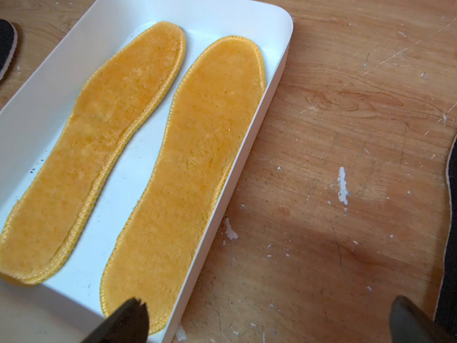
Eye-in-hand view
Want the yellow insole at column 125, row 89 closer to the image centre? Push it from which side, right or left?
Left
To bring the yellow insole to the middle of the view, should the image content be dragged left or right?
Right
